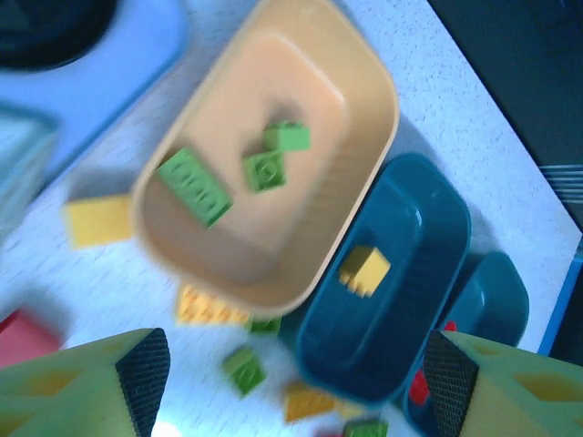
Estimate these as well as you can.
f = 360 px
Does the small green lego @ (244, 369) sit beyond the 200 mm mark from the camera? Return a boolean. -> true
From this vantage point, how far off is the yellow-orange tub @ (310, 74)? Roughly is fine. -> 345 mm
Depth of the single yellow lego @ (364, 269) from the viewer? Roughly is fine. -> 367 mm
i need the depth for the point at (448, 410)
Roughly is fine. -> 79 mm
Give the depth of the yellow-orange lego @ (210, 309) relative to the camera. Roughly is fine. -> 302 mm
